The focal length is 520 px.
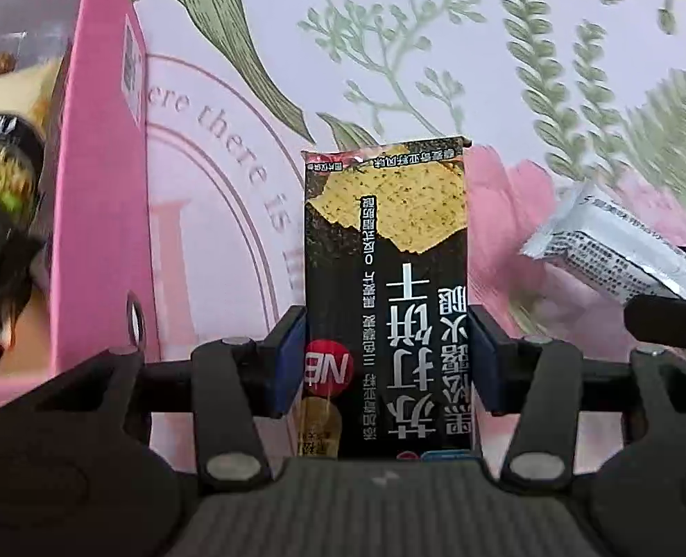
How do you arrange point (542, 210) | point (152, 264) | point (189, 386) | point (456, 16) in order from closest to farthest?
point (189, 386) < point (152, 264) < point (542, 210) < point (456, 16)

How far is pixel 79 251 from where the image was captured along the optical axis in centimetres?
14.8

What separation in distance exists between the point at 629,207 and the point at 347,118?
0.572 feet

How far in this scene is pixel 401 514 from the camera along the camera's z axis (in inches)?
2.25

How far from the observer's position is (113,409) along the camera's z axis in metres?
0.076

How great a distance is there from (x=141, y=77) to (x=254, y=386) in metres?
0.217

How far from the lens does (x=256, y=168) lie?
0.858 ft

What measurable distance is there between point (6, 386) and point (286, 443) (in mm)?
124

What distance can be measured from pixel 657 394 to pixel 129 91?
0.805 feet

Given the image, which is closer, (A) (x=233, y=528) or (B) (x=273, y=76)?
(A) (x=233, y=528)

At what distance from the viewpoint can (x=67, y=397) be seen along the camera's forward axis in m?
0.082

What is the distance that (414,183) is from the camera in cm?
16.0

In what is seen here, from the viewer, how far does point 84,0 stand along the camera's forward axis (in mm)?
156

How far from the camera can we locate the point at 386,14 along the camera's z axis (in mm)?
296

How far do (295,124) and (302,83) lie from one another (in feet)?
0.091

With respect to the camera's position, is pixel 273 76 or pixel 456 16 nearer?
pixel 273 76

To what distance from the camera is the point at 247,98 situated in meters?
0.271

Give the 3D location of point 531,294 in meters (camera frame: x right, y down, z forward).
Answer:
(0.096, 0.010, 0.253)

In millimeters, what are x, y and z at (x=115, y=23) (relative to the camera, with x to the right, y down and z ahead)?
(-107, -111, 199)

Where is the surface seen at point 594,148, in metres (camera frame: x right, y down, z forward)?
(0.152, -0.075, 0.280)

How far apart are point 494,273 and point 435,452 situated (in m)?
0.140

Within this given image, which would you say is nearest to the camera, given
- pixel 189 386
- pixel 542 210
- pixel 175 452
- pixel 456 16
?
pixel 189 386

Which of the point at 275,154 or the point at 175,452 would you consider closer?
the point at 175,452
